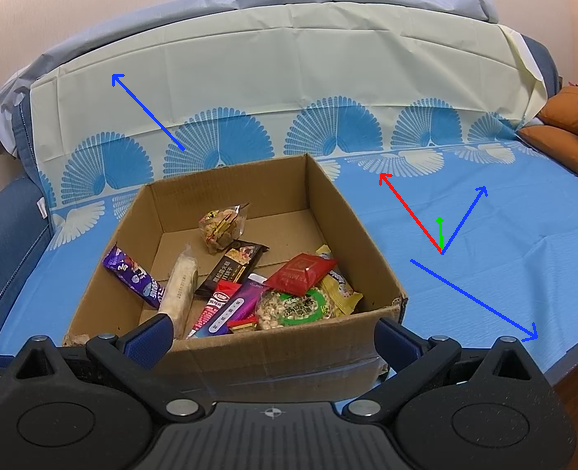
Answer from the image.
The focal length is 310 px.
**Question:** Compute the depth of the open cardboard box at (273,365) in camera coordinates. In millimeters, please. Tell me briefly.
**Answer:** 216 mm from the camera.

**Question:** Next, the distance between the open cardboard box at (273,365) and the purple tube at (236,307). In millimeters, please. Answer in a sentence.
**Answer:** It's about 122 mm.

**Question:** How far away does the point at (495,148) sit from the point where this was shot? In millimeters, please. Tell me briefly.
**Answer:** 787 mm, roughly.

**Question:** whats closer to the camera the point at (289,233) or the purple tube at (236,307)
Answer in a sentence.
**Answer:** The purple tube at (236,307) is closer to the camera.

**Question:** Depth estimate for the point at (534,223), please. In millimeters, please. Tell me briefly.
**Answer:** Depth: 464 mm.

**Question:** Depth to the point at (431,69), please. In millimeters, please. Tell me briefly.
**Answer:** Looks like 731 mm.

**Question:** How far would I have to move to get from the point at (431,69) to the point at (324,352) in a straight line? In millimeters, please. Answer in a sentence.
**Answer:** My estimate is 860 mm.

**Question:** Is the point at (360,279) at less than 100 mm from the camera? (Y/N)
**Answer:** N

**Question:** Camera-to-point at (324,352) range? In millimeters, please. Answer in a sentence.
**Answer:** I'd say 217 mm.

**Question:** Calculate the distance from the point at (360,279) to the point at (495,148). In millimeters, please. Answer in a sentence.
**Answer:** I get 819 mm.

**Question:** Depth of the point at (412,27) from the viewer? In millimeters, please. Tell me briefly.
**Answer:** About 691 mm from the camera.

